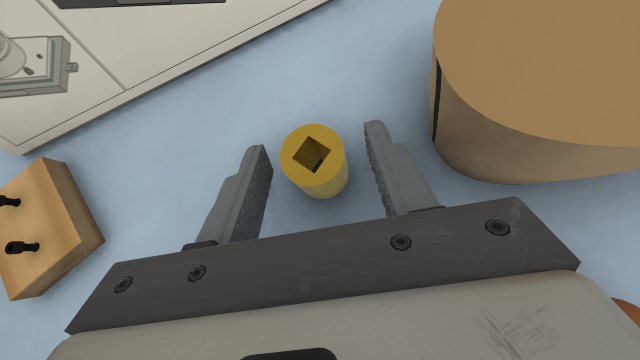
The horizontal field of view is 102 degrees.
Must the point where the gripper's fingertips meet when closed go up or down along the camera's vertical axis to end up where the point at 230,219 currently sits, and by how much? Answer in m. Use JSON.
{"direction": "down", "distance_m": 0.034}

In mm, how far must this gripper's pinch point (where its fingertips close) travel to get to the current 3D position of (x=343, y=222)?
50

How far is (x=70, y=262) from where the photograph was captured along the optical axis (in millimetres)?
179

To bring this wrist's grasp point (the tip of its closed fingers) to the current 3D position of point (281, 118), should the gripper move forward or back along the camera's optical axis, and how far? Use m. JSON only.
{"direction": "forward", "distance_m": 0.035}

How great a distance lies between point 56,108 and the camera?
19.6cm

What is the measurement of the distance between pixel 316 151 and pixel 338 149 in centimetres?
3.1

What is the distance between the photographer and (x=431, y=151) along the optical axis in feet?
0.54

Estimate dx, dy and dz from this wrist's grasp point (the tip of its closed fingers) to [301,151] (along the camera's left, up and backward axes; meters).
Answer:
(0.008, -0.003, 0.011)

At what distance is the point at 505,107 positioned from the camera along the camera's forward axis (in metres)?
0.08

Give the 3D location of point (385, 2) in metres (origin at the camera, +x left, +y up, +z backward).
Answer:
(-0.049, 0.133, -0.194)

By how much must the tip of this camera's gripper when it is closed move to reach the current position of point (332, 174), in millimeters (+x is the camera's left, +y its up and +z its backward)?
(-9, -16, 22)

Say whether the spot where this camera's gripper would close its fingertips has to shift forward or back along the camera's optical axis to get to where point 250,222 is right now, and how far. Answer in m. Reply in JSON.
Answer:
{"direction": "back", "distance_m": 0.040}

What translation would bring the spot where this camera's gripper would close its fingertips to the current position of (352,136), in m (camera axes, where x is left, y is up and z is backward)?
(-0.024, 0.011, -0.023)

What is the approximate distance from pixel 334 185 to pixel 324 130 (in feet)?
0.10

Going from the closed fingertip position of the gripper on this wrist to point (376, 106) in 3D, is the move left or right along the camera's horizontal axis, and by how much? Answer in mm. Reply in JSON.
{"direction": "right", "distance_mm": 41}

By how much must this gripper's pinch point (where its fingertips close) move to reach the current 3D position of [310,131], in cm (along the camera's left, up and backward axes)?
(0.3, 0.7, 1.5)

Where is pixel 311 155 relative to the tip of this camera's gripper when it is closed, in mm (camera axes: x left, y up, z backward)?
(3, -4, -6)

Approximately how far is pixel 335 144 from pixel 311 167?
0.134 ft

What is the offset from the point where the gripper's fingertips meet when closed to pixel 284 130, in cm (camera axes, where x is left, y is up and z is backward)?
(2.3, 1.6, -3.2)

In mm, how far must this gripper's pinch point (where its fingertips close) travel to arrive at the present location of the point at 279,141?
41
